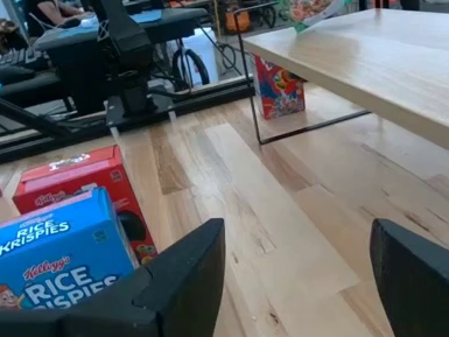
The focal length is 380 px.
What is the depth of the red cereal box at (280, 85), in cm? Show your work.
Actual span ≈ 8.2 cm
Endpoints: (255, 88), (302, 84)
Span in pixels = √((302 − 255)² + (88 − 84)²) = 47 px
Distance = focal length × actual span / span in pixels = 380 × 8.2 / 47 = 66.3 cm
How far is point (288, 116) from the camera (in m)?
0.628
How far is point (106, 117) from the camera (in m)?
0.738
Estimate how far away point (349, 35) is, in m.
0.385
